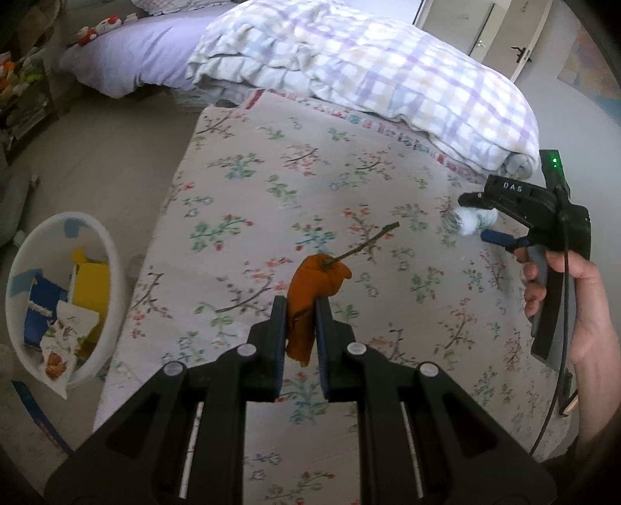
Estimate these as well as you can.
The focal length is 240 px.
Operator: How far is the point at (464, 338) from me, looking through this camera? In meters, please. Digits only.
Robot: 0.188
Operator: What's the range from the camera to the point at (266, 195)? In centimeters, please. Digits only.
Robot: 22.2
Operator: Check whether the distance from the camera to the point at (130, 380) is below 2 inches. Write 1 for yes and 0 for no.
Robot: 0
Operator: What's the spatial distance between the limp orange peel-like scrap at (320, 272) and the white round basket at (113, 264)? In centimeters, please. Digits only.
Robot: 18.8
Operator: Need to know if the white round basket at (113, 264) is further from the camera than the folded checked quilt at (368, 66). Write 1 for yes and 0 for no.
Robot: 0
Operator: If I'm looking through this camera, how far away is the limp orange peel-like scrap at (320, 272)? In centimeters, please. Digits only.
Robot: 12.1
